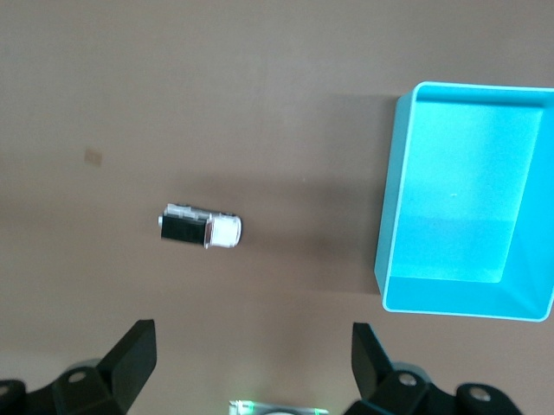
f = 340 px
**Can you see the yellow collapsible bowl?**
No.

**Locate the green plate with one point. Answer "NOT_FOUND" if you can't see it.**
NOT_FOUND

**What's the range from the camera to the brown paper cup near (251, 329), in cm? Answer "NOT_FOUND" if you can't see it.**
NOT_FOUND

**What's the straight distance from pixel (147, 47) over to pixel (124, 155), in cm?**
Approximately 17.4 cm.

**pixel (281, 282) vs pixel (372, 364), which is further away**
Pixel (281, 282).

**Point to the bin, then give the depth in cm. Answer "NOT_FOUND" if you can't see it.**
(390, 217), 48.7 cm

